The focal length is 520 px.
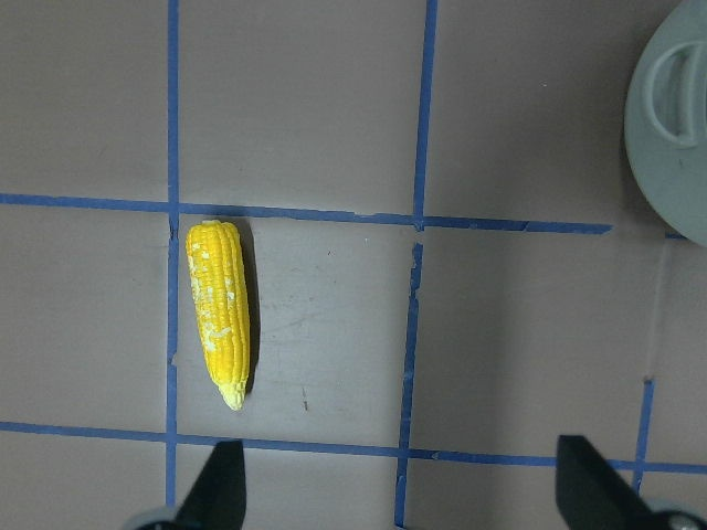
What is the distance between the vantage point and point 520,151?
0.48 metres

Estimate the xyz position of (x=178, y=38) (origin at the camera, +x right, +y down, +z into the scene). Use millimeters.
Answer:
(-166, -204, 467)

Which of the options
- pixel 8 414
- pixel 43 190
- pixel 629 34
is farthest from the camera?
pixel 8 414

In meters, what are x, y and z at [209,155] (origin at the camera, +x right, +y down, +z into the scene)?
(-0.143, -0.102, 0.485)

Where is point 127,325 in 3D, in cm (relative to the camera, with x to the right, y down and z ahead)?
(-23.3, 6.1, 51.2)

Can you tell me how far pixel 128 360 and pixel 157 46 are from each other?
0.30 m

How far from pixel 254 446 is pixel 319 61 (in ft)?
1.25

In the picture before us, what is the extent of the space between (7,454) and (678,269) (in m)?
0.70

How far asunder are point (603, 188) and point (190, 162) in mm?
387

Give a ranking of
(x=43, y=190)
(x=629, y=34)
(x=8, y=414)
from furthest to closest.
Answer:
(x=8, y=414), (x=43, y=190), (x=629, y=34)

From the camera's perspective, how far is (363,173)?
48.3 centimetres

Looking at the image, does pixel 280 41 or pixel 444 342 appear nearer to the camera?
pixel 280 41

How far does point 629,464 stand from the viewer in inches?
20.45

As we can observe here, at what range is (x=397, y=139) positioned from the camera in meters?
0.48

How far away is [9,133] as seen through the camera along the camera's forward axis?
484 millimetres

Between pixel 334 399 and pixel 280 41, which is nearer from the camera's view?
pixel 280 41

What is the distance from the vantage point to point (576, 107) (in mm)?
470

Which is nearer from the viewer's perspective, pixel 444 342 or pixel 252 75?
pixel 252 75

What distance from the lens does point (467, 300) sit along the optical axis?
1.637 ft

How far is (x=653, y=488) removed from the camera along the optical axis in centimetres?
52.4

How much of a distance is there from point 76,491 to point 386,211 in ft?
1.43

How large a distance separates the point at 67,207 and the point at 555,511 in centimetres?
57.0

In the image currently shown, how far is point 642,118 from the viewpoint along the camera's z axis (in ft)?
1.47
